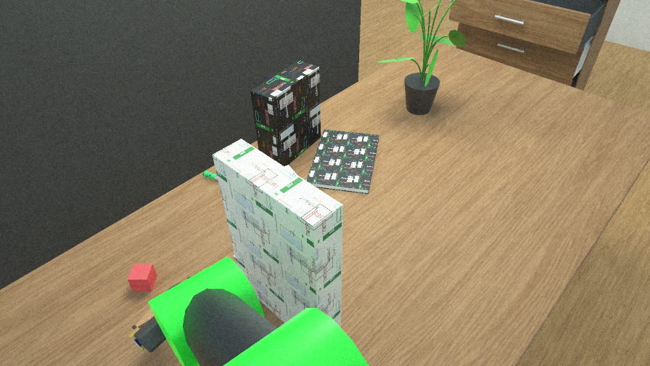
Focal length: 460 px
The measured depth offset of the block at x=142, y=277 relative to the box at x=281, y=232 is 0.210 meters.
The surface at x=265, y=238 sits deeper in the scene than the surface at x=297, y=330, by 0.393 meters.
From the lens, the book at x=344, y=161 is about 1.103 meters away.
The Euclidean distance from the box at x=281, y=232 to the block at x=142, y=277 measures 0.358 meters.
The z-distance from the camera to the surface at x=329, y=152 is 1.131 meters.
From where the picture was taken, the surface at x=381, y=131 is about 1.215 meters away.
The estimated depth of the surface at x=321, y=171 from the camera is 1.076 meters.
